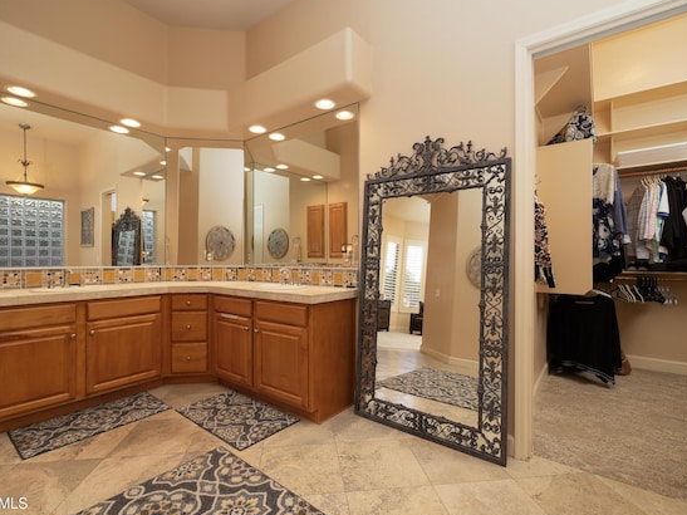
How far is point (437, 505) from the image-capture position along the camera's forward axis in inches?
63.0

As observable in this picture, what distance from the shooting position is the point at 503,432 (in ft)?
6.33

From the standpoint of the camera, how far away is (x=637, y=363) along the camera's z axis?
12.4 ft

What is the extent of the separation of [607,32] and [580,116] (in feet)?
4.97

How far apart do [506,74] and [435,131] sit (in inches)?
19.5

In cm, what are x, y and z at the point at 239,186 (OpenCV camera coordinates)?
(-106, -72, 363)

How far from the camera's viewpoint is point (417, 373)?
2387 millimetres

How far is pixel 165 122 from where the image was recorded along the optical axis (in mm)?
3295

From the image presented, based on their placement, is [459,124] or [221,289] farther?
[221,289]

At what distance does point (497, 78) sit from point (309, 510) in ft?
8.09

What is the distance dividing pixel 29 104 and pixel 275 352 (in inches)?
104

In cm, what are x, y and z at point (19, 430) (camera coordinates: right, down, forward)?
(-208, 111, 227)

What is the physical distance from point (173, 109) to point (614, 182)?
4.06m

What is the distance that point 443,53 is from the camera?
2.33m

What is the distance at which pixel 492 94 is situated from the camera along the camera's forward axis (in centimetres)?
213

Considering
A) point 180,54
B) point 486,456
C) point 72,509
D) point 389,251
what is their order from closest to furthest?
point 72,509
point 486,456
point 389,251
point 180,54

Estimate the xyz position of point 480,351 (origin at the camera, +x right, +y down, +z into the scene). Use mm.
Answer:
(795, 544, 2084)

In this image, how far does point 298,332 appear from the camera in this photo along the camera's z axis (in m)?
2.39

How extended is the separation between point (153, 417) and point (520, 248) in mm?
2636

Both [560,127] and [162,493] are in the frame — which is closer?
[162,493]

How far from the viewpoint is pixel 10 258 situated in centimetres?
265

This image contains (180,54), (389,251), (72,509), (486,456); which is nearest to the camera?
(72,509)
